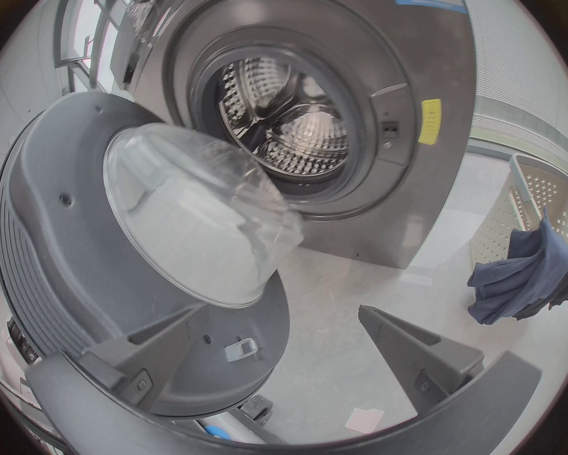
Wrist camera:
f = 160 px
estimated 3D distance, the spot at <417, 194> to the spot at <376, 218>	4in
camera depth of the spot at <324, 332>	18in
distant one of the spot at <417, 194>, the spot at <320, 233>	the spot at <320, 233>
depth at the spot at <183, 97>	8in
